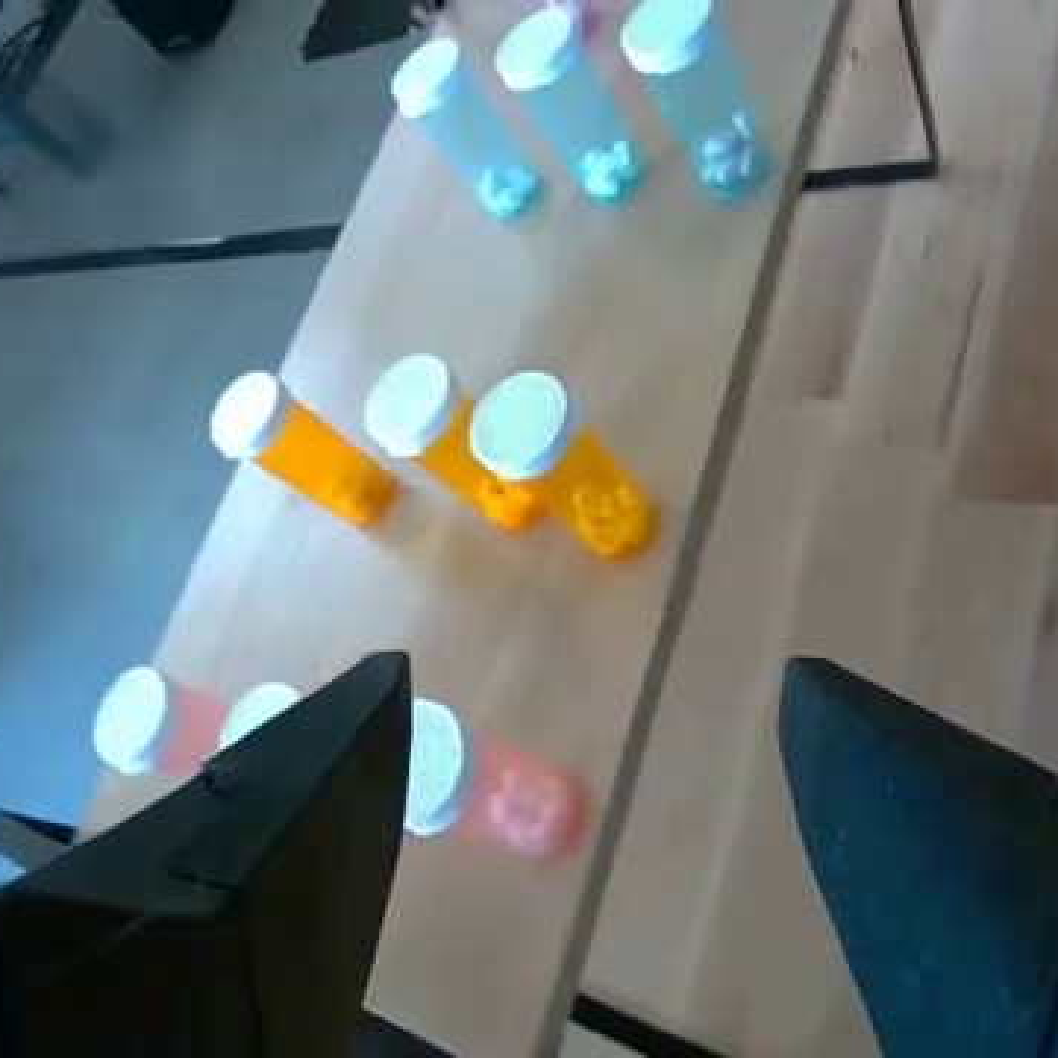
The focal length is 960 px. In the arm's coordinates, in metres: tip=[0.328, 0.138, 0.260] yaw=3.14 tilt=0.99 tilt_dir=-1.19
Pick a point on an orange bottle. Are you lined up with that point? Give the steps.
Orange bottle: at (268, 430)
Going straight down, the gripper lands at: (972, 959)
Error right in the picture ≈ -0.135 m
Error up in the picture ≈ 0.132 m
Picture right, in the arm's axes = (cos(yaw), sin(yaw)) = (cos(3.14), sin(3.14)) = (-1.000, 0.002)
Picture up, in the arm's axes = (-sin(yaw), cos(yaw)) = (-0.002, -1.000)
Move = error right × picture right + error up × picture up = -0.135 × (-1.000, 0.002) + 0.132 × (-0.002, -1.000) = (0.135, -0.132) m
New position = tip + move = (0.328, 0.138) + (0.135, -0.132) = (0.463, 0.006) m
Distance to move = √(0.135² + (-0.132)²) = 0.189 m
Lined up (within 0.02 m)? 0.189 ≥ 0.02, so no
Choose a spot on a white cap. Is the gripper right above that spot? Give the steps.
White cap: at (524, 427)
Going straight down, the gripper lands at: (972, 959)
Error right in the picture ≈ -0.047 m
Error up in the picture ≈ 0.099 m
Picture right, in the arm's axes = (cos(yaw), sin(yaw)) = (cos(3.14), sin(3.14)) = (-1.000, 0.002)
Picture up, in the arm's axes = (-sin(yaw), cos(yaw)) = (-0.002, -1.000)
Move = error right × picture right + error up × picture up = -0.047 × (-1.000, 0.002) + 0.099 × (-0.002, -1.000) = (0.047, -0.099) m
New position = tip + move = (0.328, 0.138) + (0.047, -0.099) = (0.375, 0.039) m
Distance to move = √(0.047² + (-0.099)²) = 0.110 m
Lined up (within 0.02 m)? 0.110 ≥ 0.02, so no
